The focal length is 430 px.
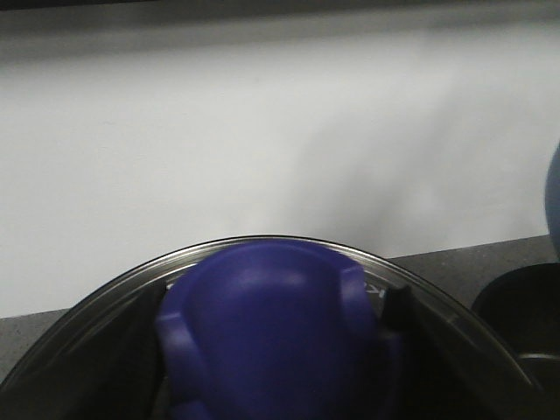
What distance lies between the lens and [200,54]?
0.350 meters

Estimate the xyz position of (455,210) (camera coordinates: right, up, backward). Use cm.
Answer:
(19.7, -2.0, -48.9)

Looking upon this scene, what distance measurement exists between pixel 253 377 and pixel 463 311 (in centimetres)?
10.1

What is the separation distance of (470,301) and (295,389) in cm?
40.8

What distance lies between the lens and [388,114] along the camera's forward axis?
1.348 feet

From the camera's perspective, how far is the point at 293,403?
0.097 metres

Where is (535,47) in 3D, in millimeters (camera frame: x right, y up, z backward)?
(236, 134, -402)

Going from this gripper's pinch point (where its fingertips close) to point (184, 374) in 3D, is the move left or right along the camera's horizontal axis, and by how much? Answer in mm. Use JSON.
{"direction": "left", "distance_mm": 19}

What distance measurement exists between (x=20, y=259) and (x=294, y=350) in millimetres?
409

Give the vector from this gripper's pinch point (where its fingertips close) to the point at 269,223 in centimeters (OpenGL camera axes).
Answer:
(-1.1, 0.0, -34.0)

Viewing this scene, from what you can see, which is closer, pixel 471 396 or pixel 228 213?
pixel 471 396

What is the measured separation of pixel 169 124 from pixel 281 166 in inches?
4.42

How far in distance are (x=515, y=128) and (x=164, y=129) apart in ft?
1.141

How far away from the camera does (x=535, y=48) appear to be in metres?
0.402

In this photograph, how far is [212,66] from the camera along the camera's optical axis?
357 millimetres

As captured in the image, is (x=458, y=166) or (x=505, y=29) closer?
(x=505, y=29)

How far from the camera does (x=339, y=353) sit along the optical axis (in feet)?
0.330

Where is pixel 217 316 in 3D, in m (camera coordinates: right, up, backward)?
(-0.015, -0.030, -0.105)

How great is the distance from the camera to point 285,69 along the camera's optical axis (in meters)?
0.370

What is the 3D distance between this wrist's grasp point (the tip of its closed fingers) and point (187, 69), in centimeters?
28.3

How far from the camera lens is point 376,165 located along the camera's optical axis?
1.442 feet

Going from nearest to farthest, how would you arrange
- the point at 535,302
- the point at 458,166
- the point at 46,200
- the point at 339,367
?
the point at 339,367, the point at 535,302, the point at 46,200, the point at 458,166

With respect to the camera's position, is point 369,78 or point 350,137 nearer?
point 369,78

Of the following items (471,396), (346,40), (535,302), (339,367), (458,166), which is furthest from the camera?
(458,166)

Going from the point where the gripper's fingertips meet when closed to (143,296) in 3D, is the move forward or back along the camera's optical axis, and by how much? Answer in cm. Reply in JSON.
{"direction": "back", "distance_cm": 1.7}

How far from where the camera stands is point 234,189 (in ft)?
1.391

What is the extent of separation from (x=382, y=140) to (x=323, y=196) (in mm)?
82
